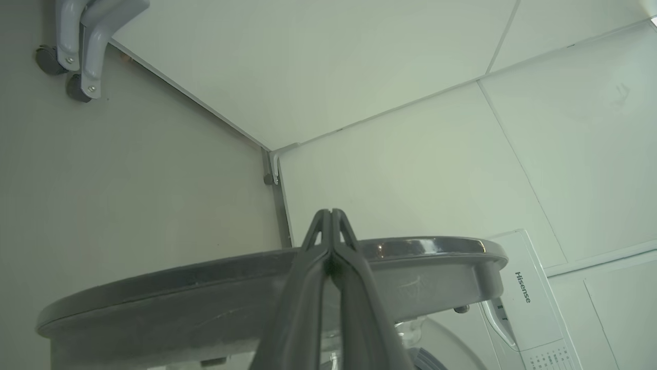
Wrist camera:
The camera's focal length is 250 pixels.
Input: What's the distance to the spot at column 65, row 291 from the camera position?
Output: Somewhere near 47.0 centimeters.
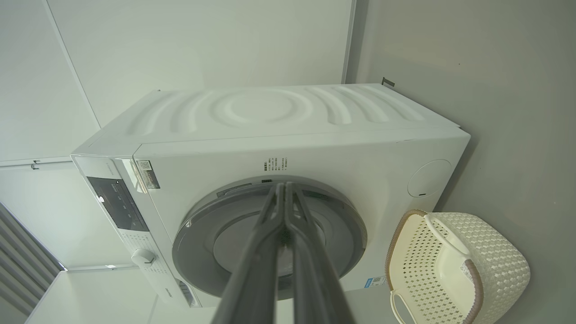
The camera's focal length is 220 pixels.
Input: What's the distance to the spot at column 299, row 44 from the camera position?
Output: Somewhere near 86.5 centimeters.
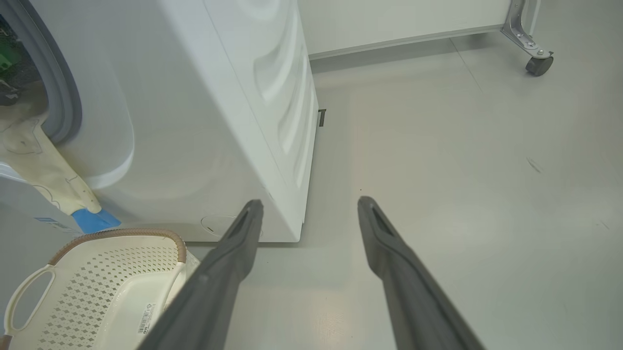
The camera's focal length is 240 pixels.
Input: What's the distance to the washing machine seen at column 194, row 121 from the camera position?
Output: Somewhere near 23.6 centimeters.
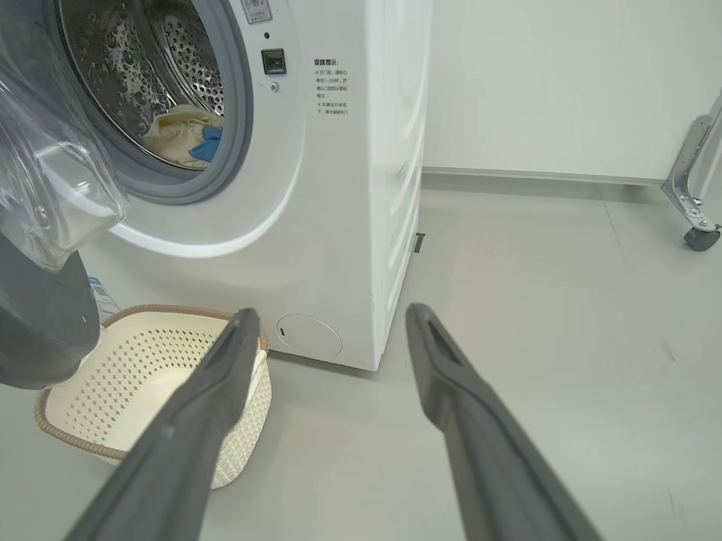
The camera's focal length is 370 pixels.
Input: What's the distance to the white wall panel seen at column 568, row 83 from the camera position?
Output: Somewhere near 86.2 centimeters.
